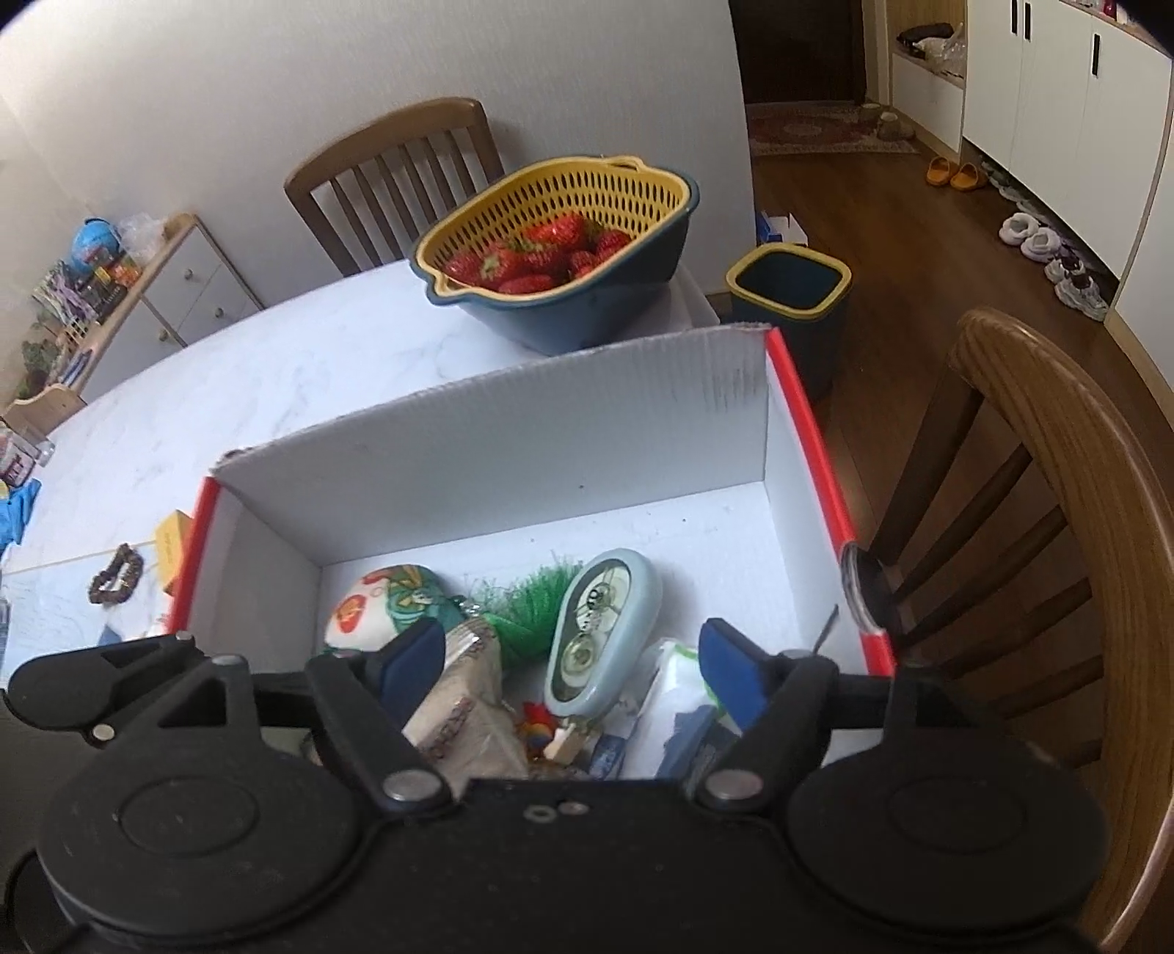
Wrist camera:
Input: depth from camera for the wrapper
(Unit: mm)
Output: Approximately 194 mm.
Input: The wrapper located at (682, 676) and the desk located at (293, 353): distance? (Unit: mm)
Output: Approximately 479 mm.
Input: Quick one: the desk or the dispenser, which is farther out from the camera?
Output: The desk.
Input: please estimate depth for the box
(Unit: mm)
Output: Approximately 253 mm.
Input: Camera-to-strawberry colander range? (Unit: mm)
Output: Approximately 362 mm.
